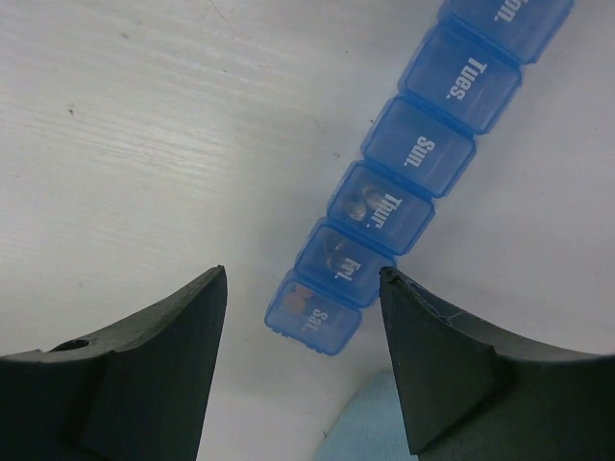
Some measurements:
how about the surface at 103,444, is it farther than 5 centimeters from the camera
Yep.
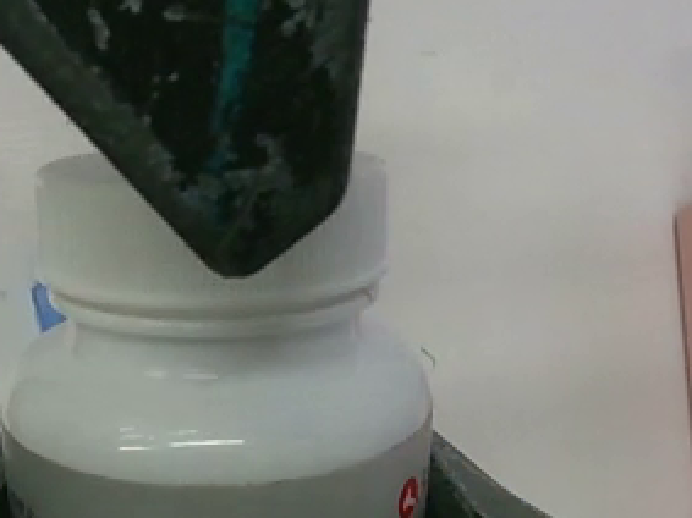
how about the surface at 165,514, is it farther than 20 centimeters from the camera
Nope.
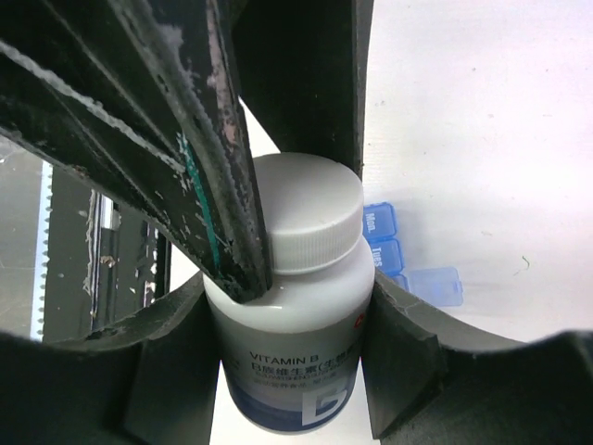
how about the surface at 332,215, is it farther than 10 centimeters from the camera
Nope.
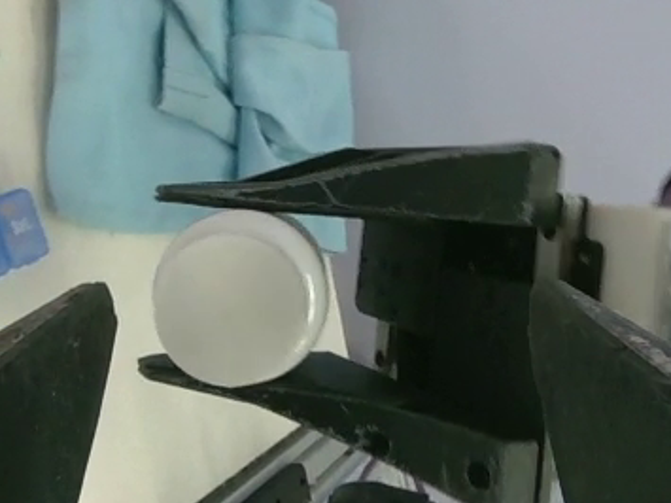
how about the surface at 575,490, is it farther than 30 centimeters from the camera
Nope.
